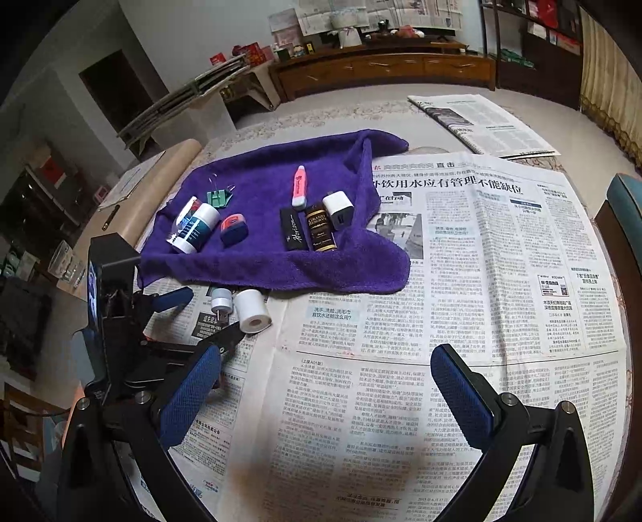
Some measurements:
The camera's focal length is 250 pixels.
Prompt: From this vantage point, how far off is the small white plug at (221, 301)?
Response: 22.8 cm or so.

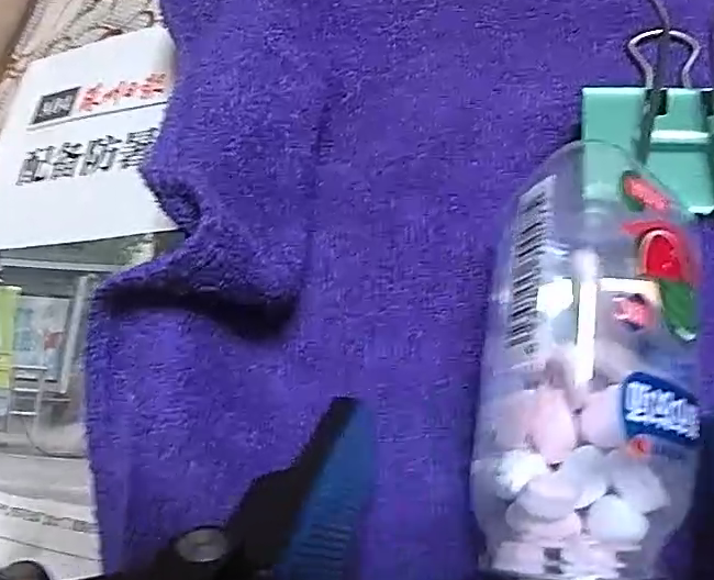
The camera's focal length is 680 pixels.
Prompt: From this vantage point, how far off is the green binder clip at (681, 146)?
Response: 11.9 cm or so.

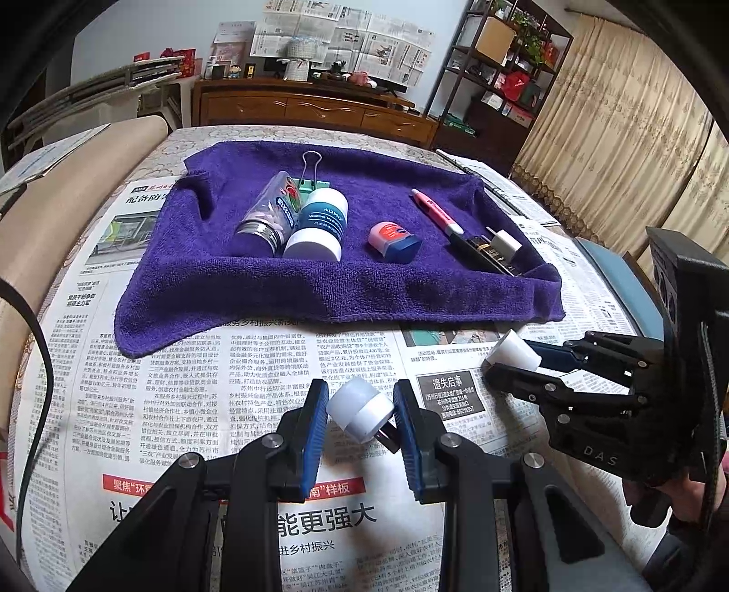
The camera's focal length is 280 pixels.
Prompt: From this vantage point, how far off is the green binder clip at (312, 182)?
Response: 22.9 cm or so.

